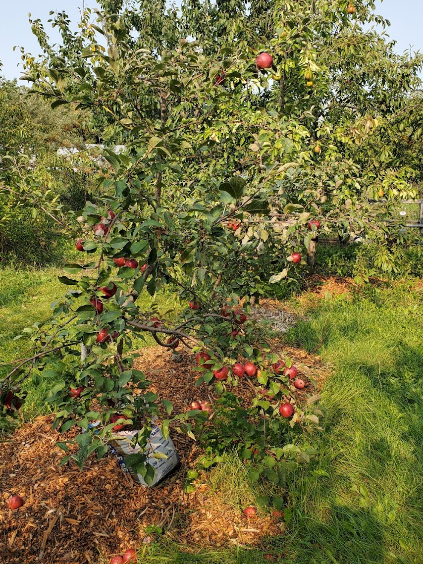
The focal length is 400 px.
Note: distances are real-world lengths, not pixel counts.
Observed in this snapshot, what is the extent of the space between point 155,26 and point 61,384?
21.2 ft

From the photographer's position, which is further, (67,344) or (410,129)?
(410,129)

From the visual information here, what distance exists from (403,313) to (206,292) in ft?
9.60

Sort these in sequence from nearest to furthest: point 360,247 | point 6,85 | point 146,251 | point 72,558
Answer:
point 146,251 < point 72,558 < point 360,247 < point 6,85

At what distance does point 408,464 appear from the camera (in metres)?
2.37

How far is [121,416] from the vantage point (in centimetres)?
172

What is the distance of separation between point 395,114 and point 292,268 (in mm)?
2604

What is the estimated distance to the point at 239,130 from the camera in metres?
3.84

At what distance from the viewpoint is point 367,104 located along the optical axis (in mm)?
5573

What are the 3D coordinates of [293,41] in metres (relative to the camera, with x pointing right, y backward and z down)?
(0.43, -2.12, -1.26)

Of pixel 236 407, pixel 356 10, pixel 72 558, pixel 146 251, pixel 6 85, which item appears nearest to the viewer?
pixel 146 251

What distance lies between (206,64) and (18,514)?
8.36ft

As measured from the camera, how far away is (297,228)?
1892mm

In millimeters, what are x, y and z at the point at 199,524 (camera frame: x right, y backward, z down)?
(-61, -2111, 1269)

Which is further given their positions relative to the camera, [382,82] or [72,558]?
[382,82]

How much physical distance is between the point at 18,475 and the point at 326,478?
6.04 ft

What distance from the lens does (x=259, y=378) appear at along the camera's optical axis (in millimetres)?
1809

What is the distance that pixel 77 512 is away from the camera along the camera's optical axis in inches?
84.7

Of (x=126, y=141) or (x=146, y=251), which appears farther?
(x=126, y=141)

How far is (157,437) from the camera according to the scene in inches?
89.1

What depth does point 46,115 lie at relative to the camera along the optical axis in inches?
635

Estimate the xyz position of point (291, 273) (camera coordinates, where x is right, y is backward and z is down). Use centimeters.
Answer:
(99, -495, -11)

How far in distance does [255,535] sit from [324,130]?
4.26 meters
